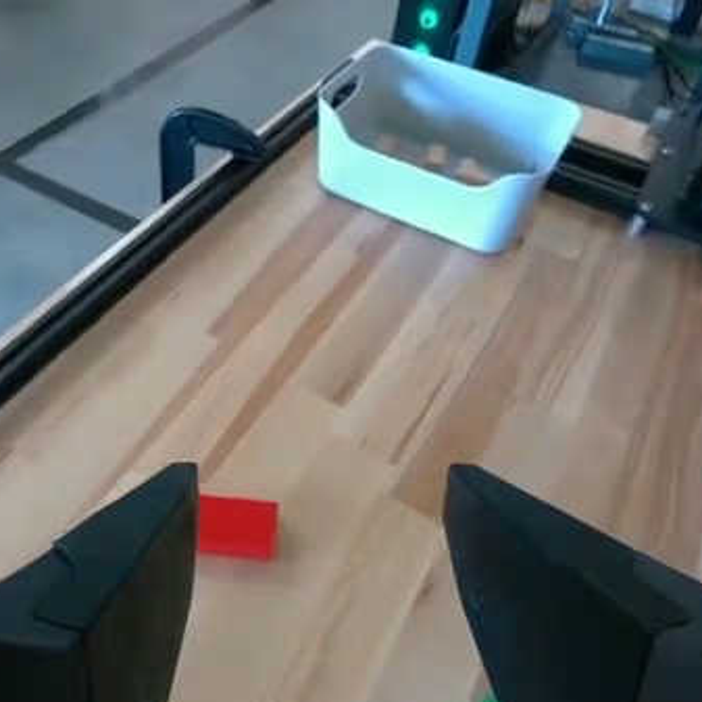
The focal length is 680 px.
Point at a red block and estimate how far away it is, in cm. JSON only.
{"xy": [236, 519], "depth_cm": 37.4}
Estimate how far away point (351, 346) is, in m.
0.485
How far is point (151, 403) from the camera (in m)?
0.441
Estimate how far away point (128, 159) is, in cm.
219.1
